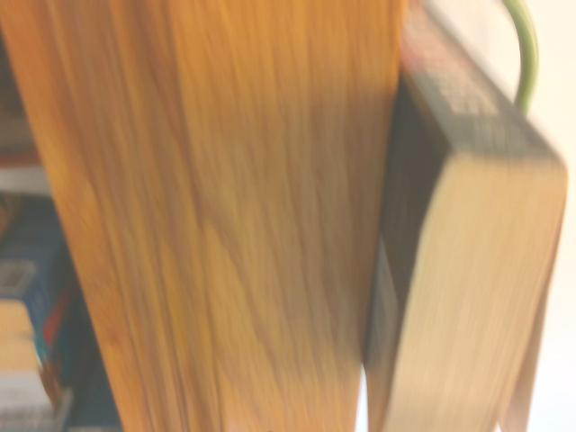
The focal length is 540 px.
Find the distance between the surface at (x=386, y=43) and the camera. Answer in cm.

13.9 cm

